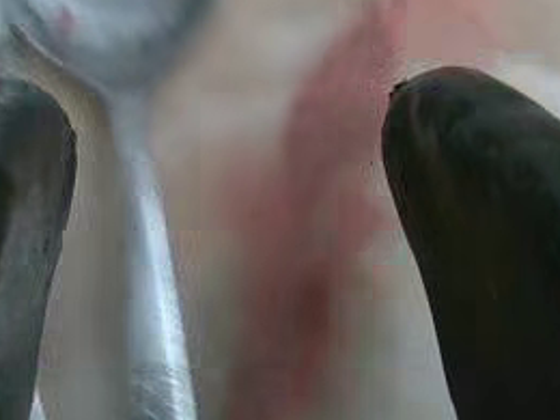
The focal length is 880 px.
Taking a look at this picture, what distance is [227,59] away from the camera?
0.452 ft

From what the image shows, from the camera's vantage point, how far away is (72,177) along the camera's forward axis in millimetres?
113

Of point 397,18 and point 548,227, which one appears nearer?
point 548,227

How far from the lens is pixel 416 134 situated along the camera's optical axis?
101mm

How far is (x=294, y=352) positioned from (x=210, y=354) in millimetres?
11

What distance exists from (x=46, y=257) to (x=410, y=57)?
0.07m

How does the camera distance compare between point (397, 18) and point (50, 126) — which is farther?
point (397, 18)

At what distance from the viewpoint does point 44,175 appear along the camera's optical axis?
0.09 meters

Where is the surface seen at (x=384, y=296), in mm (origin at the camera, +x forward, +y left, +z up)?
(124, -14, -12)

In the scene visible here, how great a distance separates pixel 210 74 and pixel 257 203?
0.91 inches

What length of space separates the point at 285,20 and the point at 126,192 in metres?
0.04

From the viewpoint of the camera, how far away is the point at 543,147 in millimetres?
78

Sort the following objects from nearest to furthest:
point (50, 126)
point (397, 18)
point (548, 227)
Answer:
point (548, 227) → point (50, 126) → point (397, 18)

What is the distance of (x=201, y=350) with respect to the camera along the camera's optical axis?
0.12 metres

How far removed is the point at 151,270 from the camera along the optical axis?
0.12 meters

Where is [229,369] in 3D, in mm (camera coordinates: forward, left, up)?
(118, 7, -21)

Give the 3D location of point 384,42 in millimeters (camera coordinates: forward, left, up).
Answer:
(142, -17, 27)

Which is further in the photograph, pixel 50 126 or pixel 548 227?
pixel 50 126

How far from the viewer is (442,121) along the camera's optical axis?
0.09 meters

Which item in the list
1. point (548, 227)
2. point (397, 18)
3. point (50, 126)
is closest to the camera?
point (548, 227)

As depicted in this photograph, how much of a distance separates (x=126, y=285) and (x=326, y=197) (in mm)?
32

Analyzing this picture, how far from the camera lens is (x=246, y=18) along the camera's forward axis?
142 mm
